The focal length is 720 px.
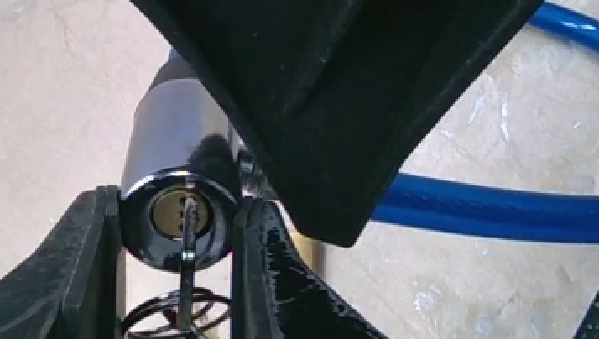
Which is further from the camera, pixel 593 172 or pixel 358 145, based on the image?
pixel 593 172

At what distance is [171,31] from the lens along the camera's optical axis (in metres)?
0.119

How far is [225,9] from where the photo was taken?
120mm

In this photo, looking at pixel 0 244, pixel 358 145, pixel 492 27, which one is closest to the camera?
pixel 492 27

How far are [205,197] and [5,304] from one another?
50mm

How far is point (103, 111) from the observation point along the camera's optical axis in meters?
0.393

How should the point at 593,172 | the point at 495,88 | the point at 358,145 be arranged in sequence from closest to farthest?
the point at 358,145, the point at 593,172, the point at 495,88

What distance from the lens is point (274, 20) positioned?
0.398ft

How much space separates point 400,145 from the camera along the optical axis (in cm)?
13.6

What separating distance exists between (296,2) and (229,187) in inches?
1.44

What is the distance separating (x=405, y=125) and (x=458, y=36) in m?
0.023

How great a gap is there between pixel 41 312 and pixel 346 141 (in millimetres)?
72

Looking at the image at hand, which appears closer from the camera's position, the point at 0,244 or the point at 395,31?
the point at 395,31

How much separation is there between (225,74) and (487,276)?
0.679ft

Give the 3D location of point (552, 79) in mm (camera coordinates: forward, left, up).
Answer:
(322, -109, 40)

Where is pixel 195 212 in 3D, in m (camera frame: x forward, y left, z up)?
(0.131, 0.019, -0.008)

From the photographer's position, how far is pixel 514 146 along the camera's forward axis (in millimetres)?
319

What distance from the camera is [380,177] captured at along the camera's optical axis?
14.3cm

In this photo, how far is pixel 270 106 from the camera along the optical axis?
135 millimetres

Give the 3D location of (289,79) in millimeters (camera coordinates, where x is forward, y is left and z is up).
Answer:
(130, 2, 16)

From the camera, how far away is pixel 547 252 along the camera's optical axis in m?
0.302

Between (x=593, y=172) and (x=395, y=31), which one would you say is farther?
(x=593, y=172)

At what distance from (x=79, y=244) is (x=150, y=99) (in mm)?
54
